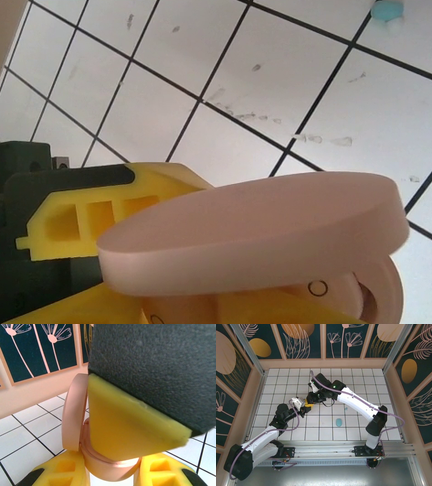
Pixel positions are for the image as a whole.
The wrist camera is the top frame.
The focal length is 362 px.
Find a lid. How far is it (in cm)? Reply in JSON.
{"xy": [255, 233], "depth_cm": 5.6}
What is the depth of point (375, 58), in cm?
28.1
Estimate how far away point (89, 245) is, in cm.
10.3
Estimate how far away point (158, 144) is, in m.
0.39
